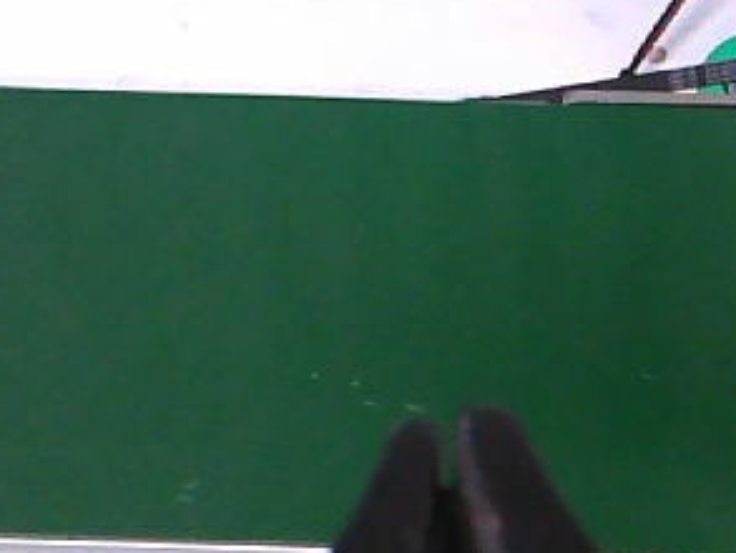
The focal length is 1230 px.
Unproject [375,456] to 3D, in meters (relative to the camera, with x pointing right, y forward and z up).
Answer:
(0.002, 0.317, -0.045)

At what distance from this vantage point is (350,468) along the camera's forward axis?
0.32 meters

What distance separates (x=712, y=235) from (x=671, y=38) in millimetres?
167

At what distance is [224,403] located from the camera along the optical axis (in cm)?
32.7

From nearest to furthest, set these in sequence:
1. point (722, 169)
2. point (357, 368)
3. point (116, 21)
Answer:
1. point (357, 368)
2. point (722, 169)
3. point (116, 21)

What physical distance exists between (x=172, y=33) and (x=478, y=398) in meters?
0.25

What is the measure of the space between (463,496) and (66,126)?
1.020ft

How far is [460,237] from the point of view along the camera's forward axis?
355 mm

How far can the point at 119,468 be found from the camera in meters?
0.32

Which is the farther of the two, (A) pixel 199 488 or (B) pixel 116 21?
(B) pixel 116 21

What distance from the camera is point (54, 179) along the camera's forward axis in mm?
372

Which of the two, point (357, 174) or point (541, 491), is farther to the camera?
point (357, 174)

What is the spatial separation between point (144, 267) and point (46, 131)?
62 millimetres

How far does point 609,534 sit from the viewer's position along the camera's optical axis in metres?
0.30

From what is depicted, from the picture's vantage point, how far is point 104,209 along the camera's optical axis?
365 millimetres

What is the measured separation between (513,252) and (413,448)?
0.822 feet

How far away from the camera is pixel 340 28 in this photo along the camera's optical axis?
0.50 m

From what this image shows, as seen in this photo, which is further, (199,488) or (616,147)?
(616,147)

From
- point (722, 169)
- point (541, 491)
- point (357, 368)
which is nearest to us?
point (541, 491)

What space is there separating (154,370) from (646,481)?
0.13 m

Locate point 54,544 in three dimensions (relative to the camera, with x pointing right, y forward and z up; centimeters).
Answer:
(-7.5, 30.9, -6.3)

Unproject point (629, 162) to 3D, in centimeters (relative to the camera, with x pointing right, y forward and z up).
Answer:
(7.9, 36.9, 3.4)

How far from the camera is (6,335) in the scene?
1.121ft
